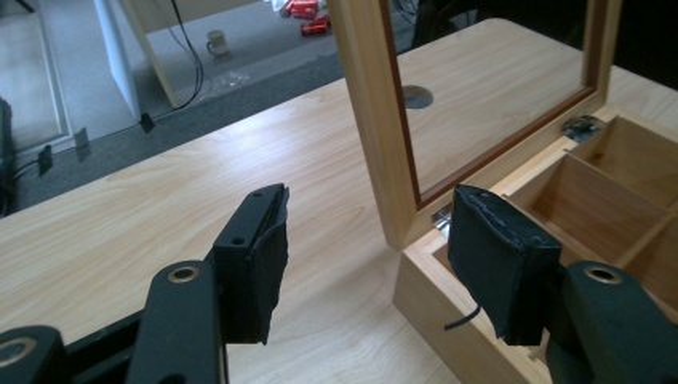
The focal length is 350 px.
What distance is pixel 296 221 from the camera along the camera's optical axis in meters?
0.308

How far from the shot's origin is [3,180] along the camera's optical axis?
119.7 centimetres

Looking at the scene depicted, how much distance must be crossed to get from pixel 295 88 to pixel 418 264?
1.508 m

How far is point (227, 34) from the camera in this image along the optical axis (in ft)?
6.461

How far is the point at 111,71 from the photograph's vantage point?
1.730 meters

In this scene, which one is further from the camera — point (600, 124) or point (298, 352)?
point (600, 124)

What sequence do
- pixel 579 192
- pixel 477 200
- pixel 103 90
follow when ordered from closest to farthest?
pixel 477 200
pixel 579 192
pixel 103 90

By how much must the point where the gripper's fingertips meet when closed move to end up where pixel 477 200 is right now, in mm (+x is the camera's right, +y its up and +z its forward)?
(27, 5, -23)

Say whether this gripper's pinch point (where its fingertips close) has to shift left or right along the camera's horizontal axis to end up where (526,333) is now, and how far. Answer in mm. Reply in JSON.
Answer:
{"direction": "right", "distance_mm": 31}

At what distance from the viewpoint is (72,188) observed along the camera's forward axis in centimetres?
123.2

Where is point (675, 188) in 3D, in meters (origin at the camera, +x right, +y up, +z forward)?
(0.255, 0.003, 0.261)

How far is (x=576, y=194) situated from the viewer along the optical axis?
0.255 metres

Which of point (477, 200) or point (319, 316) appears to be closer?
point (477, 200)

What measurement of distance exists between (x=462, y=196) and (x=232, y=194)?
274 millimetres

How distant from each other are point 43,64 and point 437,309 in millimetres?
2391

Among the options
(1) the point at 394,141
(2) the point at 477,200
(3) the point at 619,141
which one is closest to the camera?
(2) the point at 477,200

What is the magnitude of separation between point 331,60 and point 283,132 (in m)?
1.478

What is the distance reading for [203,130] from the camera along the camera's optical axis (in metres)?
1.416

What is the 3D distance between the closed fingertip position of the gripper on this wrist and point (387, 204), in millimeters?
78

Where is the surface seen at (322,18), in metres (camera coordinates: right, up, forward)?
(-0.097, 1.006, 2.002)

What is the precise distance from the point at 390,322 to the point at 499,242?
0.623 feet

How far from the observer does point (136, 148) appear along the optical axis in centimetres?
136.3

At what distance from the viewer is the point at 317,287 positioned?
0.878ft

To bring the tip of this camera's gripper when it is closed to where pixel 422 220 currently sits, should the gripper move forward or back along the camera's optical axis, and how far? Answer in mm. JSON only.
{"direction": "forward", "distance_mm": 92}

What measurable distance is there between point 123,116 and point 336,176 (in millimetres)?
1529

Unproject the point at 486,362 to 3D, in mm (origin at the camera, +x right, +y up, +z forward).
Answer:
(77, -89, 180)

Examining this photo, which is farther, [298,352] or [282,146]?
[282,146]
